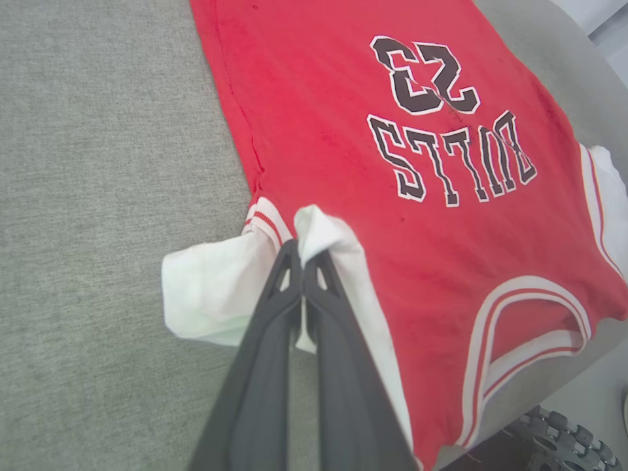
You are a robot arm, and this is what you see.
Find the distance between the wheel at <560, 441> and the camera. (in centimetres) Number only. 43.8
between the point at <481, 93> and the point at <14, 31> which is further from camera point at <481, 93>
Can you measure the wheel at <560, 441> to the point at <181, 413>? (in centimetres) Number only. 54.6
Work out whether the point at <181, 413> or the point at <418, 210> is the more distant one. point at <418, 210>
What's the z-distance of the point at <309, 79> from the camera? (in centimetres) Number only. 22.5
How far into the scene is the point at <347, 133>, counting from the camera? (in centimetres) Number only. 22.0
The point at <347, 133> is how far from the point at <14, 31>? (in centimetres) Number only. 21.0
